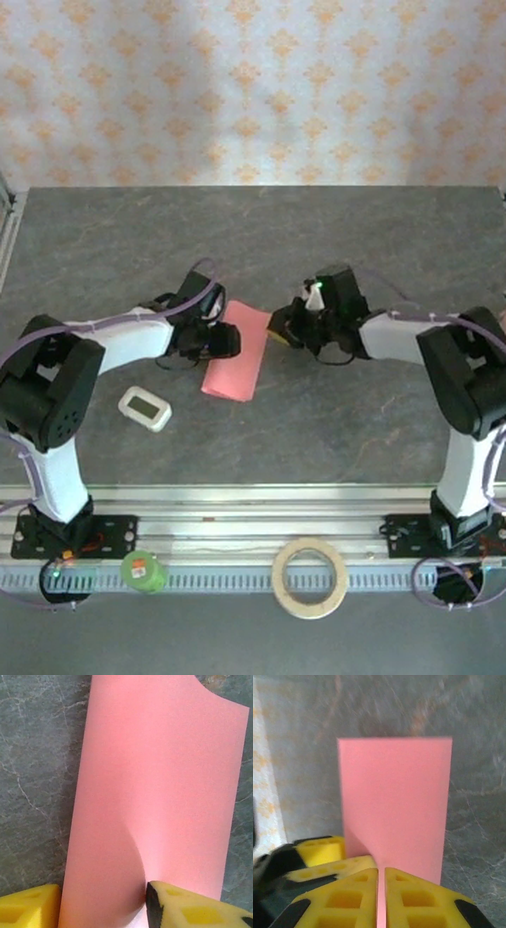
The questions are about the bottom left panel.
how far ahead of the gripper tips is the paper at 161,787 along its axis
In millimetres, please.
24 millimetres
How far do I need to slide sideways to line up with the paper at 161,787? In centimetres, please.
right: 2.7 centimetres
